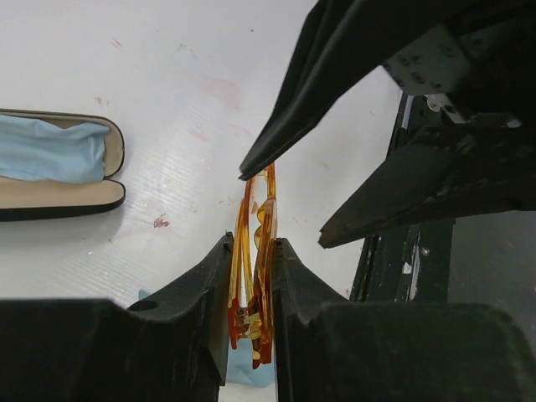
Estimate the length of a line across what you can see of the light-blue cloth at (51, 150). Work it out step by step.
Actual size: about 5.0 cm
Endpoints: (49, 179), (54, 125)
Apparent size = sqrt((54 - 49)^2 + (179 - 125)^2) = 54 px
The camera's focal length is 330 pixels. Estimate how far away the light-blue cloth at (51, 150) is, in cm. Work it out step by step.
Distance from the camera = focal length * actual size / apparent size = 330 * 5.0 / 54 = 30.6 cm
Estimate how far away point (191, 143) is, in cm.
38.1
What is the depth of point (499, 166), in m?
0.10
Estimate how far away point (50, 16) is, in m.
0.37
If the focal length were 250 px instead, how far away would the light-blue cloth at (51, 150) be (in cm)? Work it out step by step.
Distance from the camera = focal length * actual size / apparent size = 250 * 5.0 / 54 = 23.1 cm
